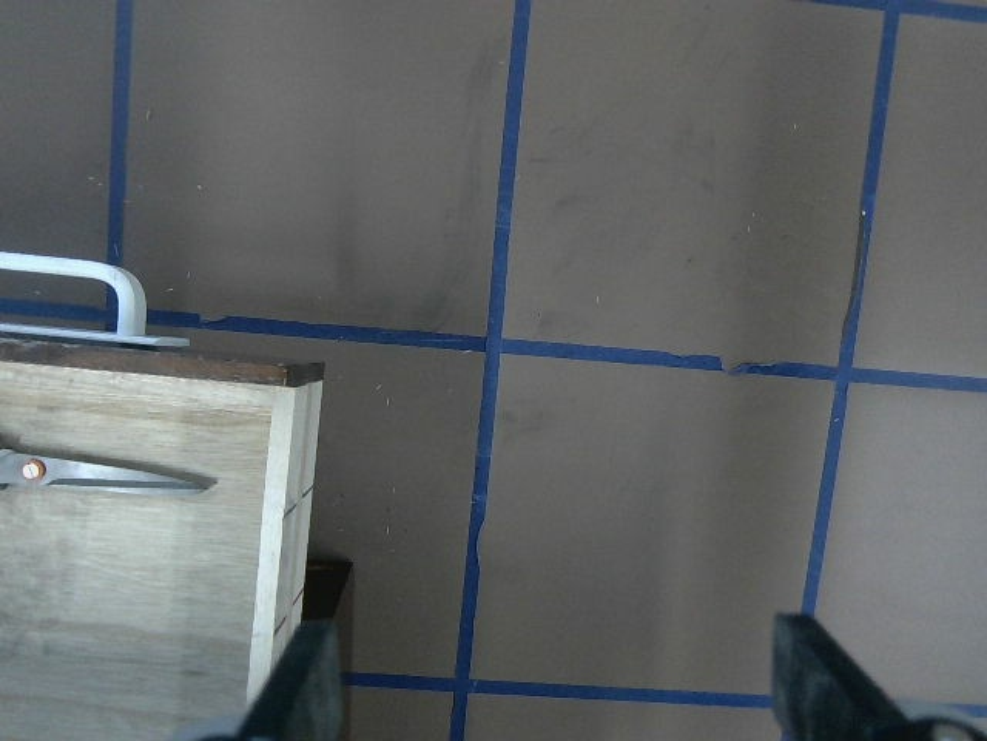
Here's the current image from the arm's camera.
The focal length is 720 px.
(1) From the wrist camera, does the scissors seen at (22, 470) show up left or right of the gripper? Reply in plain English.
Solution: To center on the scissors seen at (22, 470), the arm must translate left.
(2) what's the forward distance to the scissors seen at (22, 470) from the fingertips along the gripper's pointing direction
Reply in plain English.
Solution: Counting only the direction the gripper points, the scissors seen at (22, 470) are ahead of the jaw tips by 179 mm.
